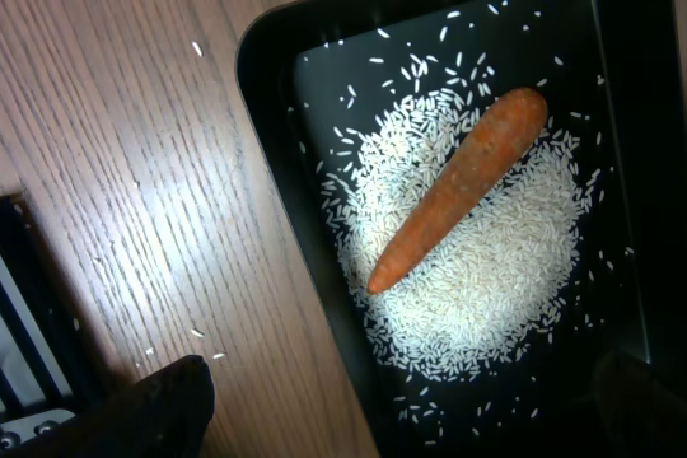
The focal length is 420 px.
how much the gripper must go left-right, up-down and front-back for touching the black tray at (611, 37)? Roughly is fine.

right by 11 cm, then up by 7 cm, then forward by 16 cm

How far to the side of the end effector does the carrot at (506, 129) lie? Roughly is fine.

right by 5 cm

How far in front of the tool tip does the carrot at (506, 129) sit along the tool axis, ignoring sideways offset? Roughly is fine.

12 cm

